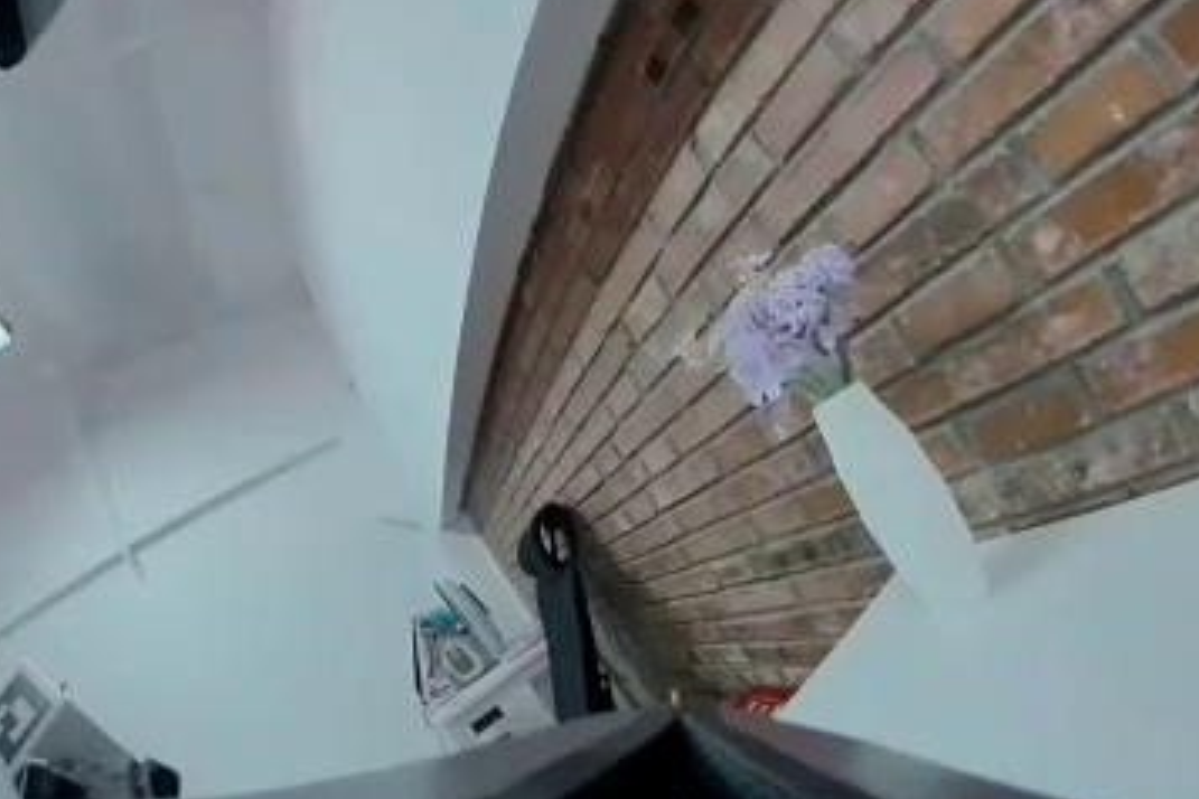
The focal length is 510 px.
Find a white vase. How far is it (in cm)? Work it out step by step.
Position in the image: (908, 508)
Edges: (868, 524), (937, 477)
Apparent size = sqrt((937 - 868)^2 + (524 - 477)^2) = 83 px
True size ≈ 6.9 cm
Depth = focal length * true size / apparent size = 510 * 6.9 / 83 = 42.4 cm
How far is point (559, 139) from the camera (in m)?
0.614
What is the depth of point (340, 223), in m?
1.339
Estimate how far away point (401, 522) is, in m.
2.423
